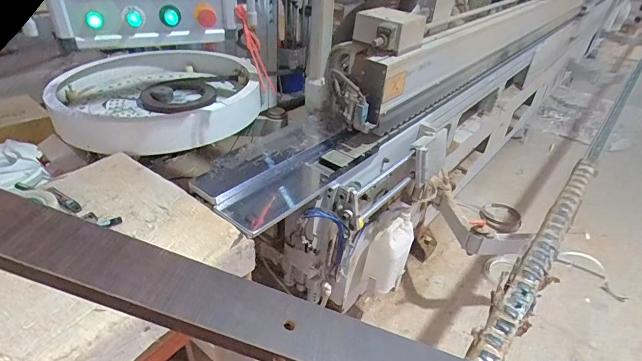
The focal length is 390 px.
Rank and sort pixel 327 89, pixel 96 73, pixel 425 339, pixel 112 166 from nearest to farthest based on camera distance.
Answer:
pixel 112 166
pixel 327 89
pixel 96 73
pixel 425 339

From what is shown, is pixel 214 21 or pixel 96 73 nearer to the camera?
pixel 214 21

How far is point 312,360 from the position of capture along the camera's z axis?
0.34 metres

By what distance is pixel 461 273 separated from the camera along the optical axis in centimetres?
217.2

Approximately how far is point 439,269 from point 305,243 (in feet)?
4.36

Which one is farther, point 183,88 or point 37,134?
point 37,134

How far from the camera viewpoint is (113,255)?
359 mm

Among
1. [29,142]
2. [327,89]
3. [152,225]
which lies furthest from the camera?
[29,142]

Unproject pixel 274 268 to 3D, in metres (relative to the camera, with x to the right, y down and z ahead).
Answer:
(-0.207, 0.393, 1.734)

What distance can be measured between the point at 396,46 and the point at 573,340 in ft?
5.72

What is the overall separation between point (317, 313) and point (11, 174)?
228.6cm

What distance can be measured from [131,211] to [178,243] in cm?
15.3

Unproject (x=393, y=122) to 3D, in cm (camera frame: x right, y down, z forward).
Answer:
(23.4, -18.5, 124.7)

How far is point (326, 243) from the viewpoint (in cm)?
112.7

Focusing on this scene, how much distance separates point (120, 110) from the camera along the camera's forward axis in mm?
1215

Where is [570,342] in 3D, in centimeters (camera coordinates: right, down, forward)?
(120.2, 77.9, 187.3)

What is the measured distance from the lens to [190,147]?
108.0 centimetres

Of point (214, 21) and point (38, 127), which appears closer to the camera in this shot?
point (214, 21)

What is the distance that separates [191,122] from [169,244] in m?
0.40

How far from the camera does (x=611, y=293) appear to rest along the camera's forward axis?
2.20 metres

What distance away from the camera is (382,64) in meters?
1.04

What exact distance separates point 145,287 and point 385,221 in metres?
1.23

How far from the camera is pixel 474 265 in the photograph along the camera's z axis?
2.22 m
